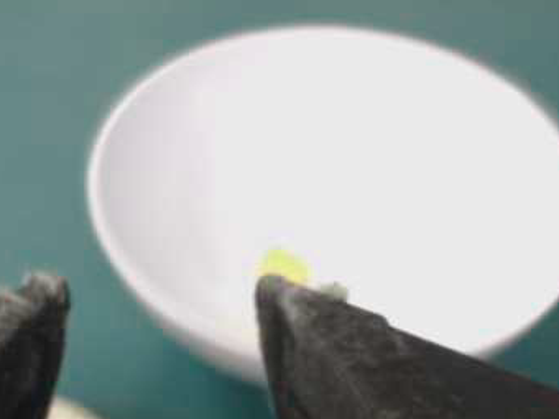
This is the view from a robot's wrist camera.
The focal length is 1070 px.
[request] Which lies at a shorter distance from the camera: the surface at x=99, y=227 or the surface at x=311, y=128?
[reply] the surface at x=99, y=227
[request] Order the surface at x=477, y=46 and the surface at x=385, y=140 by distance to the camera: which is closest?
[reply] the surface at x=385, y=140
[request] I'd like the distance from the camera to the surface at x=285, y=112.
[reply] around 40 centimetres
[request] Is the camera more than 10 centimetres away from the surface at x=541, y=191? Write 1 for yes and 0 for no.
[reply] 1
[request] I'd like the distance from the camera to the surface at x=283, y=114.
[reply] around 40 centimetres
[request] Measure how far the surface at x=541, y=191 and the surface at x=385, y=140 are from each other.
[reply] around 7 centimetres
